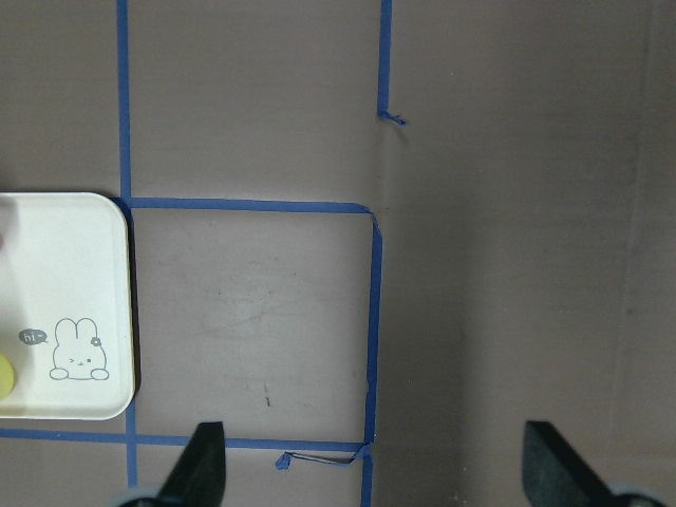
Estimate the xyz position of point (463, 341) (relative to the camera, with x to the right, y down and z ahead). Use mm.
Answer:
(119, 84, 477)

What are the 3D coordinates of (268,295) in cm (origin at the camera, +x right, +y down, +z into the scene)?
(-7.0, 3.8, 47.6)

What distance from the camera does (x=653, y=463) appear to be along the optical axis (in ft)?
1.603

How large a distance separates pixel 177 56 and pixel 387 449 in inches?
16.84

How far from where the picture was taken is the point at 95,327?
48.1cm

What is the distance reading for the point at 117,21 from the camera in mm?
447

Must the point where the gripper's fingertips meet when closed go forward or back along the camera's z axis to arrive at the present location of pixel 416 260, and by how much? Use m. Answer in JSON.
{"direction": "forward", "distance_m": 0.308}

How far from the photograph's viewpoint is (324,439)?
493mm

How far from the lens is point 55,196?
465mm

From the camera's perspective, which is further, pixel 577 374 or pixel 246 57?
pixel 577 374

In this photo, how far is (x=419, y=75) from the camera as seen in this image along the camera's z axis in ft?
1.466

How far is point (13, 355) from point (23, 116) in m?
0.234

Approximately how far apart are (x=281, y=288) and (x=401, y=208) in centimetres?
13.9

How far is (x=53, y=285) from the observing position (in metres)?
0.477

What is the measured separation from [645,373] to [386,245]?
284 millimetres

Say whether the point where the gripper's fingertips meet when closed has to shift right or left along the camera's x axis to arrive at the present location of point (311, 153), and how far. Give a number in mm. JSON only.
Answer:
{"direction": "left", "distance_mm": 40}

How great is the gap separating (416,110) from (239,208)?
189 mm

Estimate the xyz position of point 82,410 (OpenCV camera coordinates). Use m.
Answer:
(-0.260, 0.156, 0.493)

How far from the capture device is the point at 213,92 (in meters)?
0.453

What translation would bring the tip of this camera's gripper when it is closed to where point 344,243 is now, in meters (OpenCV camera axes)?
(-0.008, -0.069, 0.308)

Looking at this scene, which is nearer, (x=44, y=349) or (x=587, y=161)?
(x=587, y=161)

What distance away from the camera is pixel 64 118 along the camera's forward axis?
459 mm

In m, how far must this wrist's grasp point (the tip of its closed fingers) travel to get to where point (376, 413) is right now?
0.344

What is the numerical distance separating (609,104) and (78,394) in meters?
0.582
